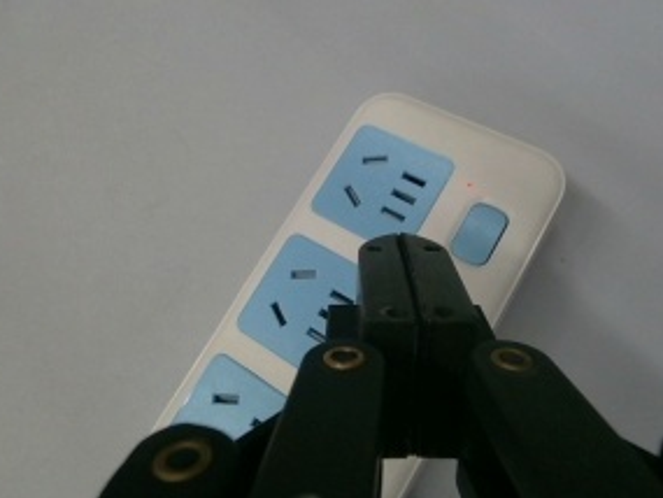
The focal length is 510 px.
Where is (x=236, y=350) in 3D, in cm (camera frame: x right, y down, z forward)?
(-2.8, 2.9, 14.9)

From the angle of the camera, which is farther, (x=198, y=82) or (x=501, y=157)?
(x=198, y=82)

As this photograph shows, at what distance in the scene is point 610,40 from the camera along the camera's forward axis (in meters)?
0.179

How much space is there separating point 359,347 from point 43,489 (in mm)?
172

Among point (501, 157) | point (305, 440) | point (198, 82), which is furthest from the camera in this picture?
point (198, 82)

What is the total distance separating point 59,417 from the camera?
0.192 metres

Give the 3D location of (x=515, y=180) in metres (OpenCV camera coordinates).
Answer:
(0.053, -0.020, 0.144)

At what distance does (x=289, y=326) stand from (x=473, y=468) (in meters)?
0.085

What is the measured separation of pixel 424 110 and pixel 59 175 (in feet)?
0.544

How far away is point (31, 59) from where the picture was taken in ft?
0.837

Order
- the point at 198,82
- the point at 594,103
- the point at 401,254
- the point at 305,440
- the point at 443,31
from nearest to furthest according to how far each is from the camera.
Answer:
the point at 305,440
the point at 401,254
the point at 594,103
the point at 443,31
the point at 198,82

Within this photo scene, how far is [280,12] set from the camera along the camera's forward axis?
22.3 centimetres

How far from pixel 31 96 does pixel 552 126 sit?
237mm

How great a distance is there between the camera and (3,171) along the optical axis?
0.777 feet

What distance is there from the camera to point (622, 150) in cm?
16.8

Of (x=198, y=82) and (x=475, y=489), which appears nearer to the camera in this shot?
(x=475, y=489)

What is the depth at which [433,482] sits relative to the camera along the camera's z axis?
6.02 inches

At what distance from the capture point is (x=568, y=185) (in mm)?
169

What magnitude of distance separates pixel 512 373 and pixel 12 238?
227 millimetres

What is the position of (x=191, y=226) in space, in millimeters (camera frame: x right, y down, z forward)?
(-55, -9, 201)

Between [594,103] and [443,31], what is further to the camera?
[443,31]

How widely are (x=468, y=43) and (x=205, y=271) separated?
13.5 centimetres

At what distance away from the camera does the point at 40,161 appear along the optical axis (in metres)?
0.232
